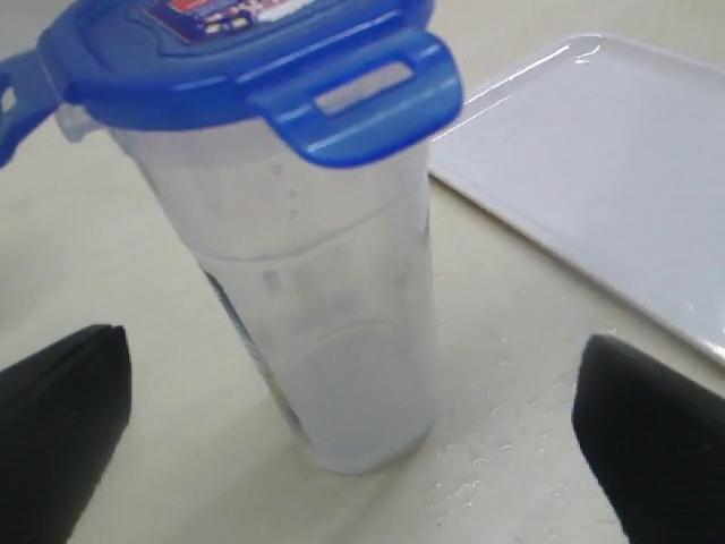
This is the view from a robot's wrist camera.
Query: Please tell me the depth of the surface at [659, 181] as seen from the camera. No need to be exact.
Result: The depth is 34 cm.
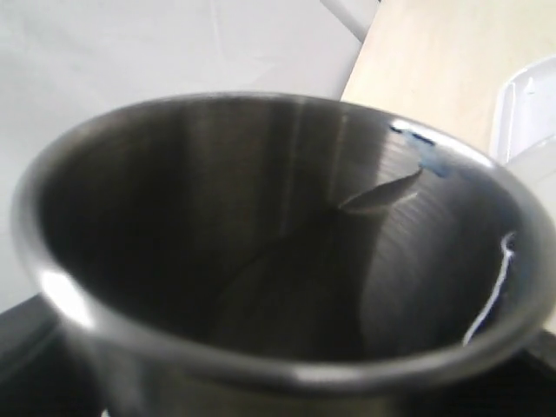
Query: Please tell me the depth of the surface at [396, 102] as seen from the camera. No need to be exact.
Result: The depth is 55 cm.
